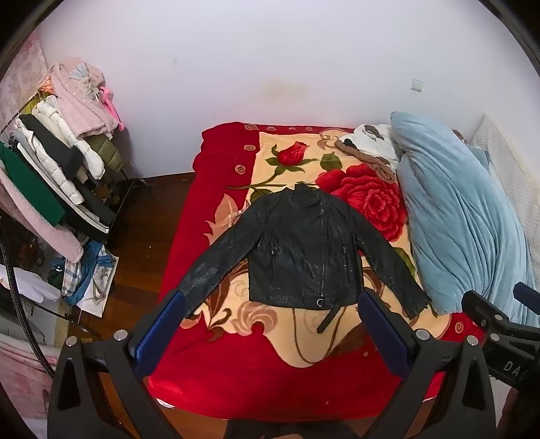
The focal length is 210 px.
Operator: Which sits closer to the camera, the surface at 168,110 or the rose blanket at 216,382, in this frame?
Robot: The rose blanket at 216,382.
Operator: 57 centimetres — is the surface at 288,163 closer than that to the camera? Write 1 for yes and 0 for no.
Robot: 0
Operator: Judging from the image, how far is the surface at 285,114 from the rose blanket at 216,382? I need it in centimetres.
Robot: Somewhere around 135 centimetres.
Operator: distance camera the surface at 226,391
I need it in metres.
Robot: It's about 0.49 metres away.
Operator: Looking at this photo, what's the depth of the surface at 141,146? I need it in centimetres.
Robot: 129 centimetres, roughly.
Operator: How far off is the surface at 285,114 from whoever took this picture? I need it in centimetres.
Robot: About 112 centimetres.
